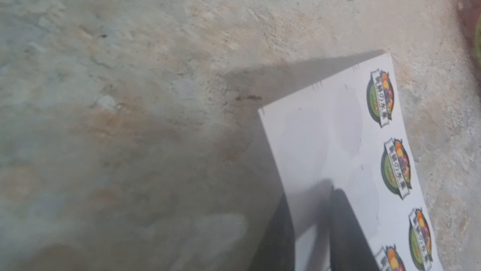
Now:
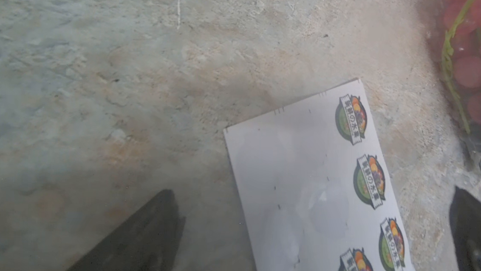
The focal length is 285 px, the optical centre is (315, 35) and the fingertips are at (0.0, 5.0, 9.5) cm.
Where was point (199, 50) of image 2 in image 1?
[205, 6]
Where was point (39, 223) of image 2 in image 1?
[6, 207]
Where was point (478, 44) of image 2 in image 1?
out of view
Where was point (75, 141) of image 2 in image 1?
[51, 108]
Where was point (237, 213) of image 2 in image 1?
[250, 198]
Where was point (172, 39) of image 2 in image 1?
out of view
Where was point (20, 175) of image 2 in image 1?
out of view
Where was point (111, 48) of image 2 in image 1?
out of view
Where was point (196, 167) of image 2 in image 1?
[202, 144]
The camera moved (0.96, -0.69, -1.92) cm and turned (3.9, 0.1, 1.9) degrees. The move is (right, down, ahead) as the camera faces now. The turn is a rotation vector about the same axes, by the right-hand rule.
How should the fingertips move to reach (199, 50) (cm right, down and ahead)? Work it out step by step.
Same point in image 1: (205, 6)
Lens distortion: small, but non-square pixels can throw off triangulation
Depth by eye ≈ 11.4 cm
Right of the camera = (x - centre x) × depth / focal length = (199 - 315) × 11.4 / 285 = -4.6 cm
Down from the camera = (y - centre y) × depth / focal length = (50 - 35) × 11.4 / 285 = 0.6 cm
Offset = (right, down, depth) - fingertips = (-4.6, 0.6, 11.4) - (0.0, 5.0, 9.5) = (-4.6, -4.4, 1.9) cm
Would closing now pinch that exact spot? no
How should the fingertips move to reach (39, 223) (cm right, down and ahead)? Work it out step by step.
Same point in image 1: (6, 207)
Lens distortion: small
Corrected for the turn = (6, 207) rotated by (-3.9, -0.1, -1.9) degrees = (-3, 246)
Shift in x = -3 - 39 = -42 px
Pixels from centre = -3 - 315 = -318 px
Depth = (focal length × move right - pixels from centre × move ahead) / shift = (285 × 0.96 - (-318) × (-1.92)) / (-42) = (273.6 - 610.56) / (-42) = -336.96 / (-42) = 8.0 cm
Right of the camera ≈ -7.8 cm
Down from the camera ≈ 4.9 cm
Offset = (right, down, depth) - fingertips = (-7.8, 4.9, 8.0) - (0.0, 5.0, 9.5) = (-7.8, -0.1, -1.5) cm
Would closing now pinch that exact spot? no
